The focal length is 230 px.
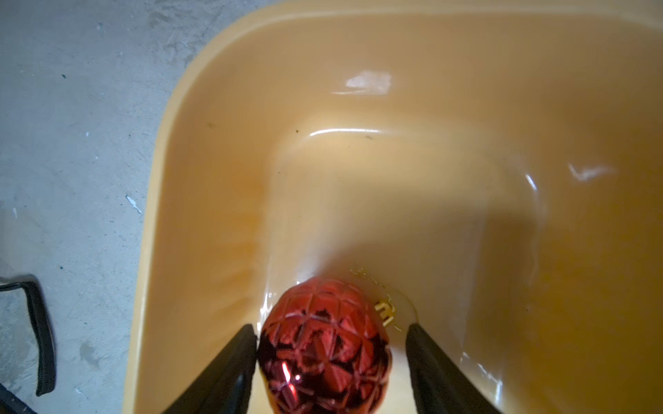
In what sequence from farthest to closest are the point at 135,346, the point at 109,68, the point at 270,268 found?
the point at 109,68
the point at 270,268
the point at 135,346

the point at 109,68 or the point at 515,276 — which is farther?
the point at 109,68

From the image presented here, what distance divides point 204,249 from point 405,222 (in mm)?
100

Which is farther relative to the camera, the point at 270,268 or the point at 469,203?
the point at 270,268

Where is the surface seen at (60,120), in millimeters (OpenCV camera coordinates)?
(-219, -65, 188)

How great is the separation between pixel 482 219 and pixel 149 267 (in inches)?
5.66

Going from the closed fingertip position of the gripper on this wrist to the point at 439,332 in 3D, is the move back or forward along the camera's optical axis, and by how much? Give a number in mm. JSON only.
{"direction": "forward", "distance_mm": 22}

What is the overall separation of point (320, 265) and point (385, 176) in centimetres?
5.8

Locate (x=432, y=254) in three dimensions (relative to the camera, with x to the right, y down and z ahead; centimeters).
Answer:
(5.2, 2.3, 11.8)

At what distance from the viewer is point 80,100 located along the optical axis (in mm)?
183

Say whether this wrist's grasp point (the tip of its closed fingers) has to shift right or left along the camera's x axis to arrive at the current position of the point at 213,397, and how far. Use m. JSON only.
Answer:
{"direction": "left", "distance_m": 0.033}

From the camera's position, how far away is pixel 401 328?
0.399 feet

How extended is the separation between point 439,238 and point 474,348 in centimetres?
5.2

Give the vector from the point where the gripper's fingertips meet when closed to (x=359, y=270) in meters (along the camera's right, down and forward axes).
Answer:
(0.016, -0.018, 0.031)

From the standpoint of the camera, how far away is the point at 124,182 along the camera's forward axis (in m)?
0.172

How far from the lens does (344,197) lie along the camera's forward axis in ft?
0.421

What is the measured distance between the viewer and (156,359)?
3.77 inches

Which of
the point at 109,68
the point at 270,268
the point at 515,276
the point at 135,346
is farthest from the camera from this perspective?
the point at 109,68

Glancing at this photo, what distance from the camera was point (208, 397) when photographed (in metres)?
0.063

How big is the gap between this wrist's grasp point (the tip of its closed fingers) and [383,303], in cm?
4.0

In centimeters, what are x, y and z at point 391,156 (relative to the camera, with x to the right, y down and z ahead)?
(3.2, -2.5, 12.2)

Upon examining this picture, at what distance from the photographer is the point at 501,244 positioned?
11.0cm

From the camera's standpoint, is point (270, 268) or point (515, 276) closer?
point (515, 276)

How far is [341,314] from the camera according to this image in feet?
0.278

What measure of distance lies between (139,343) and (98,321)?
144mm

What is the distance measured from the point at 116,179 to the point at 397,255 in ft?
0.678

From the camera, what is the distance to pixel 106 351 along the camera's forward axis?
17.6 centimetres
